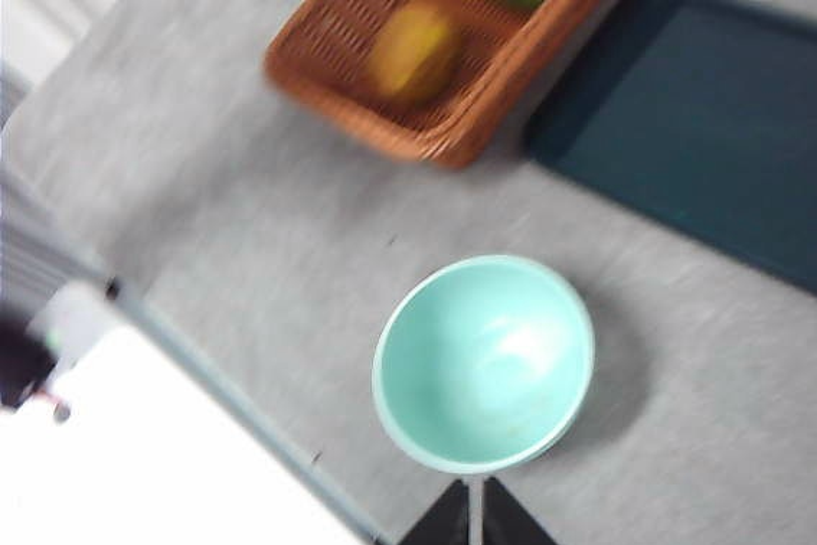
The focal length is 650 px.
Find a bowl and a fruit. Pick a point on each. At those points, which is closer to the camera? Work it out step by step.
Bowl: pixel (481, 371), depth ≈ 39.2 cm
Fruit: pixel (414, 54), depth ≈ 43.9 cm
Comparison: 39.2 < 43.9
Answer: bowl
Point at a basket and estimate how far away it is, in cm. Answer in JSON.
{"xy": [314, 58], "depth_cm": 49.6}
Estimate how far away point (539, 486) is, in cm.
36.2
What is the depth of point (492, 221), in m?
0.434
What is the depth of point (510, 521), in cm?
10.2
